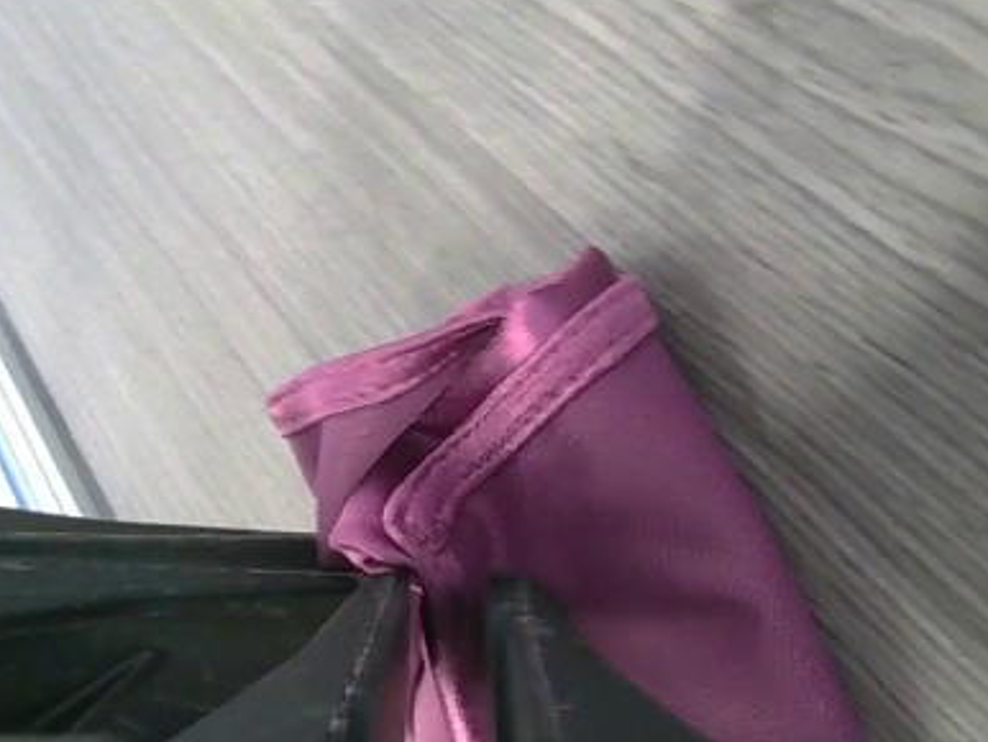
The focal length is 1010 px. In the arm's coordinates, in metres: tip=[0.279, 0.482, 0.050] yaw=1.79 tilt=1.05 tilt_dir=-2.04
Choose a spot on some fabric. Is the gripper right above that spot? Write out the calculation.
Fabric: at (531, 438)
Spot straight below the gripper: (450, 595)
Offset right in the picture ≈ 0.012 m
Offset up in the picture ≈ 0.026 m
Picture right, in the arm's axes = (cos(yaw), sin(yaw)) = (cos(1.79), sin(1.79)) = (-0.217, 0.976)
Picture up, in the arm's axes = (-sin(yaw), cos(yaw)) = (-0.976, -0.217)
Move = offset right · picture right + offset up · picture up = 0.012 · (-0.217, 0.976) + 0.026 · (-0.976, -0.217) = (-0.028, 0.006) m
New position = tip + move = (0.279, 0.482) + (-0.028, 0.006) = (0.251, 0.488) m
Length of the move = √((-0.028)² + 0.006²) = 0.029 m
Lined up (within 0.02 m)? 0.029 ≥ 0.02, so no
